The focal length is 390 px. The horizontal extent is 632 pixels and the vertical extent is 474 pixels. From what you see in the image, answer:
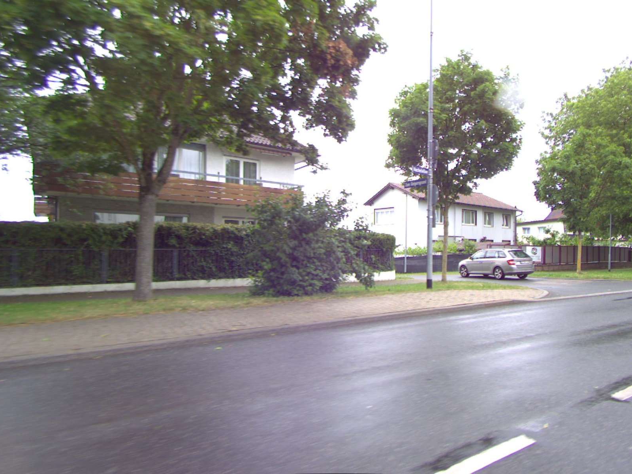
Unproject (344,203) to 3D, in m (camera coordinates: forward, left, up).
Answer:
(10.46, -0.77, 0.86)

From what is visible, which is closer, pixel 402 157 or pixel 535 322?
pixel 535 322

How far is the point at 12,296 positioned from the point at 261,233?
20.2ft

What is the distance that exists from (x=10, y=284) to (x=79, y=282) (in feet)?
4.88

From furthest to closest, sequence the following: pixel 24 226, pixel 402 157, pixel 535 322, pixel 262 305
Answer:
pixel 402 157
pixel 24 226
pixel 262 305
pixel 535 322

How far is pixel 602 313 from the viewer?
23.8 feet

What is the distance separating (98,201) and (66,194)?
3.32 ft

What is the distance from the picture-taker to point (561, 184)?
837 inches

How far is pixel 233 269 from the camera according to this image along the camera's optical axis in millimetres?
13832

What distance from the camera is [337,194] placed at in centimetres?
1116

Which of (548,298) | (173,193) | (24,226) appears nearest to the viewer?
(548,298)

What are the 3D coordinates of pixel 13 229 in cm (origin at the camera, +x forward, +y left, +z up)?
(1072, 789, 20)

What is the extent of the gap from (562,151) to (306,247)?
53.0ft

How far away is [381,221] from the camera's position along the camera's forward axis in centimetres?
3866

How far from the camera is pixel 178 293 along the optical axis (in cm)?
987

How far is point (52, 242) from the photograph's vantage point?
11.2 m

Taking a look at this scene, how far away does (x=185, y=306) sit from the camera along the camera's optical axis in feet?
24.1

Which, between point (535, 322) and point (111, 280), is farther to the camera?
point (111, 280)

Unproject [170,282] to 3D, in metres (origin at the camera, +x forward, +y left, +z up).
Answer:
(12.67, 4.59, -1.38)

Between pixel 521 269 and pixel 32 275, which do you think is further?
pixel 521 269

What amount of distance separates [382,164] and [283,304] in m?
8.76

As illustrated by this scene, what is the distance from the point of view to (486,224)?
135 feet

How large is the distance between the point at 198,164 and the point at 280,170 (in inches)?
160
